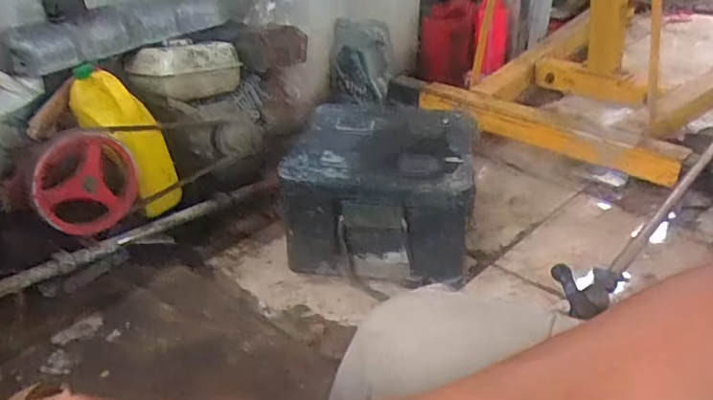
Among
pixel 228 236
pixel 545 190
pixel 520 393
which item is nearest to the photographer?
pixel 520 393

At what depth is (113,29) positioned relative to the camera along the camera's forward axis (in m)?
1.15

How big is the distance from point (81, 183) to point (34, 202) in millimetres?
81

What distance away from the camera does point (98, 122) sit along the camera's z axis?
1079 millimetres

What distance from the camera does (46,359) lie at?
974 mm

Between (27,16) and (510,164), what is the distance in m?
1.19

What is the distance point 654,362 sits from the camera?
0.26 m

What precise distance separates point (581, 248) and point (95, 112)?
3.418 ft

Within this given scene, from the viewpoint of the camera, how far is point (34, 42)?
3.559 feet

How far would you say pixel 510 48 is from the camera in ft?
6.83

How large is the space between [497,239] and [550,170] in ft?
1.01

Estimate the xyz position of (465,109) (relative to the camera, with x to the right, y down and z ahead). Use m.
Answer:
(0.288, -0.240, 1.553)

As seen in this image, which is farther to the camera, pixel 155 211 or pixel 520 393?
pixel 155 211

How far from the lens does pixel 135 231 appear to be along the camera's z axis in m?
1.11

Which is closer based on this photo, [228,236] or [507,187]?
[228,236]

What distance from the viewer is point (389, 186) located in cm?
109.6

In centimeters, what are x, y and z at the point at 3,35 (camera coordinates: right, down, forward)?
(-63.8, -29.7, 106.0)

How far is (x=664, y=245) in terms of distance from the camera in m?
1.27

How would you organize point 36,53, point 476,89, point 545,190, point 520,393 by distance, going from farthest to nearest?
point 476,89 > point 545,190 > point 36,53 > point 520,393

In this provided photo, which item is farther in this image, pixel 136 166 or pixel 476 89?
pixel 476 89

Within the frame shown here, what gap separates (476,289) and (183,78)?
2.369ft

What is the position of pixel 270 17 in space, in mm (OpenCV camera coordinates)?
(-218, -464, 1493)

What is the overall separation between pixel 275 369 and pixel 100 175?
1.540 ft
